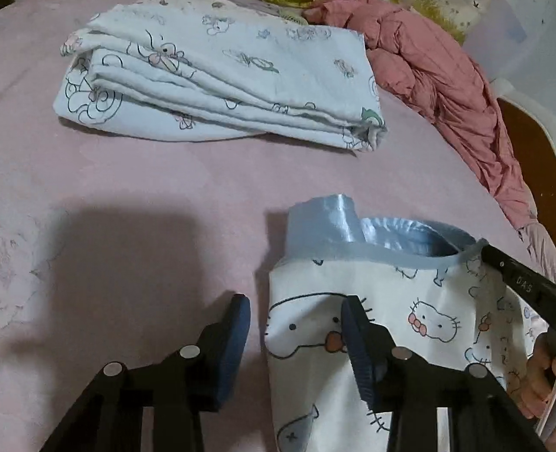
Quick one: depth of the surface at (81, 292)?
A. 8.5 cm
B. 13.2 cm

A.

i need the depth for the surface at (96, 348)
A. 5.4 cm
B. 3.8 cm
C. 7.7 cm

C.

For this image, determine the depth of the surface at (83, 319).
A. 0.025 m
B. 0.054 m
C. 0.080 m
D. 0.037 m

C.

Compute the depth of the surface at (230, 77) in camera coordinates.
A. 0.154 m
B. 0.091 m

A.

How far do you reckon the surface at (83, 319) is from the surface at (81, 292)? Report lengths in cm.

1.1 cm.

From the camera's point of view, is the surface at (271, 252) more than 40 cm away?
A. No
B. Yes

A.

